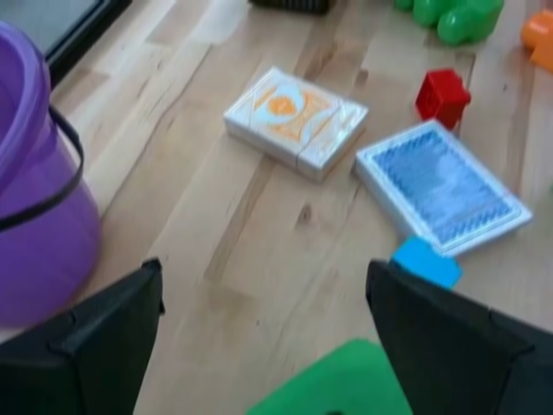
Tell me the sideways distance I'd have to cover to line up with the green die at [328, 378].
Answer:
2.5 cm right
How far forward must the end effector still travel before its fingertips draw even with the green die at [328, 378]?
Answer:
1.2 cm
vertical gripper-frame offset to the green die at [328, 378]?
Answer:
5.0 cm down
